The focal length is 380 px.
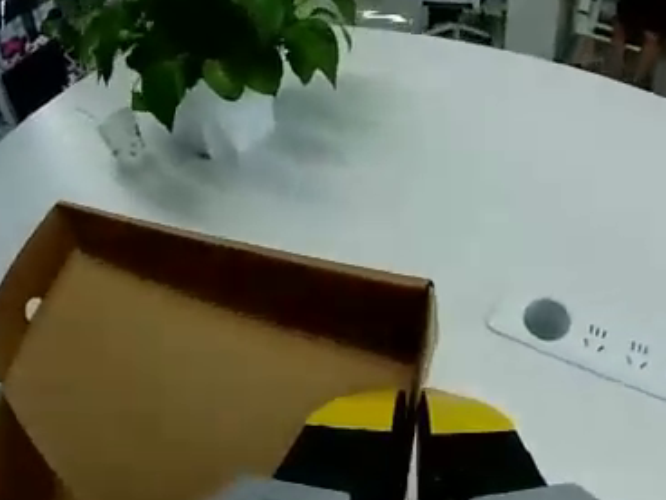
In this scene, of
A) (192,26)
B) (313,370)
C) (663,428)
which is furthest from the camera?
(192,26)

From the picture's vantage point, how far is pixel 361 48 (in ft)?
2.439

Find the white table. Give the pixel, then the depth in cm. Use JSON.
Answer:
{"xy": [538, 198], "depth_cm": 36.1}

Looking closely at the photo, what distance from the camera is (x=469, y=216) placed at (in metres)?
0.362

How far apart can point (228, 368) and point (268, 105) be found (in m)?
0.448

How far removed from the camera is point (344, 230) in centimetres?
37.7

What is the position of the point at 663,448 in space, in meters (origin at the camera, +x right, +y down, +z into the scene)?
(0.223, 0.156, 0.171)

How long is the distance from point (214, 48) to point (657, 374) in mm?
515

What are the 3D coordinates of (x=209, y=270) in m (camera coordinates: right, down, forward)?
(-0.059, 0.011, 0.175)

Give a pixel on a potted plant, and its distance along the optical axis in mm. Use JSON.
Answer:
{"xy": [221, 35], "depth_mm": 349}

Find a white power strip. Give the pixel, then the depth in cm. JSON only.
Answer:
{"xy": [632, 361], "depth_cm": 22.4}

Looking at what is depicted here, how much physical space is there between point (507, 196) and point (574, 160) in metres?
0.124

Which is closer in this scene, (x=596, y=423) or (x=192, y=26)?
(x=596, y=423)

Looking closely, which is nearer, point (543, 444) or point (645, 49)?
point (543, 444)

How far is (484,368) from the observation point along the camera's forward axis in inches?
10.13

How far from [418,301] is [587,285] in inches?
9.53

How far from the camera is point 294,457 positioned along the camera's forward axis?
75 mm

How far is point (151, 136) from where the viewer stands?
60.4 cm

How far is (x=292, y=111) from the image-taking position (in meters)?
0.572

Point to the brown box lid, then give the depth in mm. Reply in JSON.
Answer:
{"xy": [203, 370], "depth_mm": 169}

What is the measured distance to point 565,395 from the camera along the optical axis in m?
0.226
